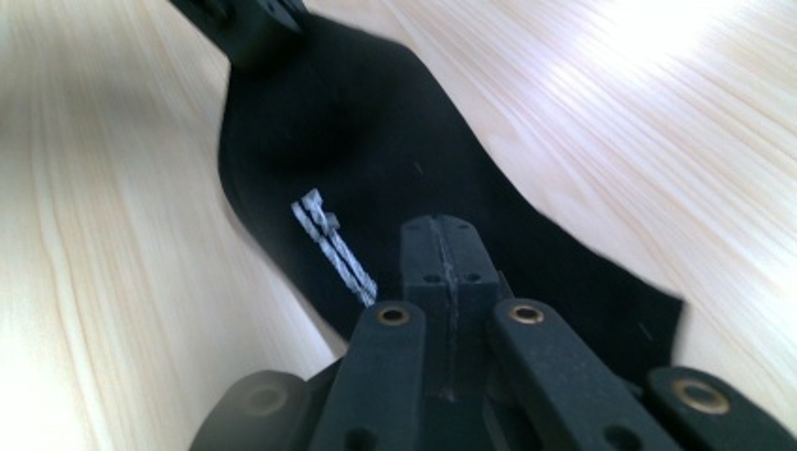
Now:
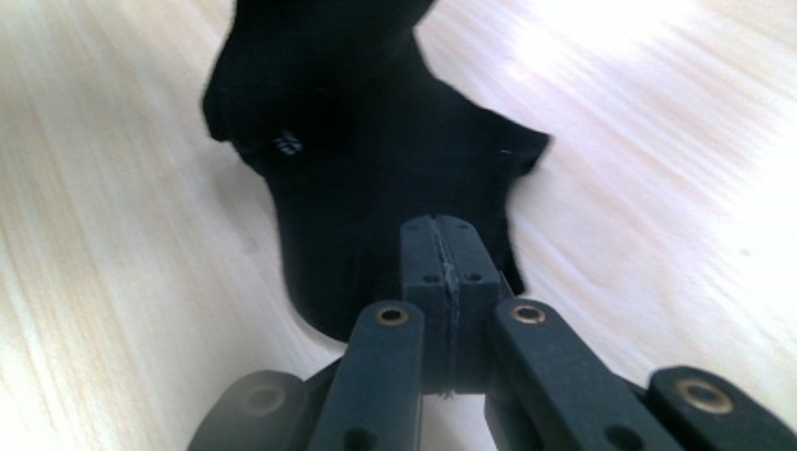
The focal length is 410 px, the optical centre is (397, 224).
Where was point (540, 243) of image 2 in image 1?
hidden
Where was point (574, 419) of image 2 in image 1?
on the gripper
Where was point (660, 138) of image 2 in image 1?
[783, 262]
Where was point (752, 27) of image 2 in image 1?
out of view
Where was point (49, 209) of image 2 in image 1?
[128, 297]
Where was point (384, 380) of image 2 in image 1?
on the gripper
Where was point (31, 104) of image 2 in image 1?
[111, 168]
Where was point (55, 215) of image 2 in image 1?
[133, 304]
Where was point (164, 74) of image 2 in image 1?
hidden
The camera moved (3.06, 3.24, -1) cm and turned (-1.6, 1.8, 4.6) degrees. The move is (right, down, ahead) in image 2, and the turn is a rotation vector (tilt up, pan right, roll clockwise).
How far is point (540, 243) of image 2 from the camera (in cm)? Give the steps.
In image 1: hidden, so can't triangulate
Estimated depth: about 13.4 cm
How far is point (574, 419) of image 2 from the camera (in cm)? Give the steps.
In image 1: it moves with the camera, so can't triangulate
Estimated depth: about 4.5 cm
